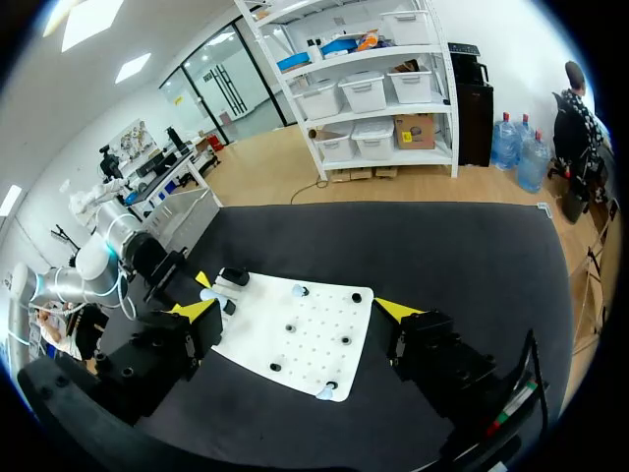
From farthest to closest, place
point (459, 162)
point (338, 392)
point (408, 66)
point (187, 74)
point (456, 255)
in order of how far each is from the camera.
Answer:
1. point (187, 74)
2. point (459, 162)
3. point (408, 66)
4. point (456, 255)
5. point (338, 392)

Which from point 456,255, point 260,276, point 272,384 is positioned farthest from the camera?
point 260,276

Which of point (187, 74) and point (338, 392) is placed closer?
point (338, 392)

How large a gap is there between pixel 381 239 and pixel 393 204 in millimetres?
86

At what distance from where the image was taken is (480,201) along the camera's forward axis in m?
1.052

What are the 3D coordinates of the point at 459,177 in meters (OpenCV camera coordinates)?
(1.236, -0.408, 1.255)

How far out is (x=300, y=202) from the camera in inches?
70.19

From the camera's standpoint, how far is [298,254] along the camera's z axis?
0.370 meters

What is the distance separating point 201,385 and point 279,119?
13.065 feet

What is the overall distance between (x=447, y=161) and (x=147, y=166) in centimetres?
280.6

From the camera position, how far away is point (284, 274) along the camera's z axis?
35.0 cm

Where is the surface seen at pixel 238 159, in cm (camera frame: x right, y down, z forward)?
(-106.2, -115.8, 321.8)

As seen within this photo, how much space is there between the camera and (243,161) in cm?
305.9

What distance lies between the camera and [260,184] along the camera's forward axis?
229.7 centimetres

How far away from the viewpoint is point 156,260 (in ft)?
0.981

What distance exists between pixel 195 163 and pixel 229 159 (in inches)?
25.71

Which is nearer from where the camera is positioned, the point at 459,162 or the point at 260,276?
the point at 260,276

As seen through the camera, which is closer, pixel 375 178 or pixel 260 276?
pixel 260 276

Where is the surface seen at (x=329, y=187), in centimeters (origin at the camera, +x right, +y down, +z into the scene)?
(23.8, -36.4, 177.0)

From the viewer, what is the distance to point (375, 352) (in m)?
0.211

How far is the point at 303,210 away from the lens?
17.60 inches

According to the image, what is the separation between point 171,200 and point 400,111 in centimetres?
141.3

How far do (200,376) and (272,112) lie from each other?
3984 mm
